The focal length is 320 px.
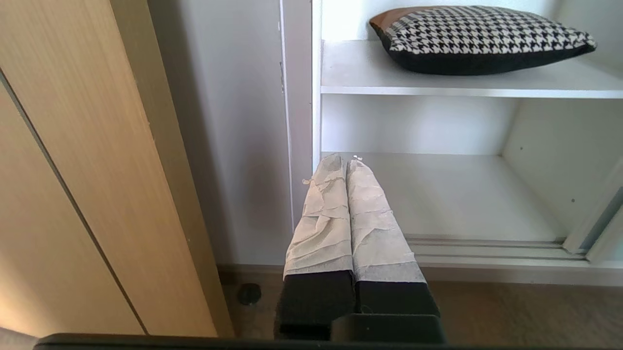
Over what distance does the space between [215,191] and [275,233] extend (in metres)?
0.181

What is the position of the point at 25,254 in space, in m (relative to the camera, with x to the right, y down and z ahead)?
(-0.438, 0.118, 0.484)

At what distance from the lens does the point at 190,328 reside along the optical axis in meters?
0.521

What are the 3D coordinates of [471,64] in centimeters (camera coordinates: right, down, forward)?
(35.6, -25.1, 70.5)

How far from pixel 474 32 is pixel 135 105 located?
70.8 cm

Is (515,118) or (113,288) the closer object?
(113,288)

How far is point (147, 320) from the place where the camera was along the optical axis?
0.539 metres

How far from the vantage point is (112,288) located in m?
0.497

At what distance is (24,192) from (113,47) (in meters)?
0.276

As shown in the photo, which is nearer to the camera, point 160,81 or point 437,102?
point 160,81

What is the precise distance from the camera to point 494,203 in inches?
42.09

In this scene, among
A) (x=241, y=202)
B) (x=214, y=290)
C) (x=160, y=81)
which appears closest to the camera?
(x=160, y=81)

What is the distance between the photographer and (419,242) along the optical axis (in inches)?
36.74

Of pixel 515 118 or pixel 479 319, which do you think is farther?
pixel 515 118

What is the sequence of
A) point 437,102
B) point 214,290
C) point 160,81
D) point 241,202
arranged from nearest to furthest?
point 160,81 → point 214,290 → point 241,202 → point 437,102

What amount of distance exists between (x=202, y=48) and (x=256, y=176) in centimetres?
27.3

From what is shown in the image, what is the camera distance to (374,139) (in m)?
1.294

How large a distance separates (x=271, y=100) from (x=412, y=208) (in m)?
0.656

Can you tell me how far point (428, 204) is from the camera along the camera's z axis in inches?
41.94

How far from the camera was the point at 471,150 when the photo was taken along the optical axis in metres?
1.300

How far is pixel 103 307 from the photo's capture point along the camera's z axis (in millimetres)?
542

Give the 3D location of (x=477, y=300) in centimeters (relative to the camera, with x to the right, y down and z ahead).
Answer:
(44.4, 32.8, 84.4)

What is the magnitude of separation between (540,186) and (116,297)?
4.051ft
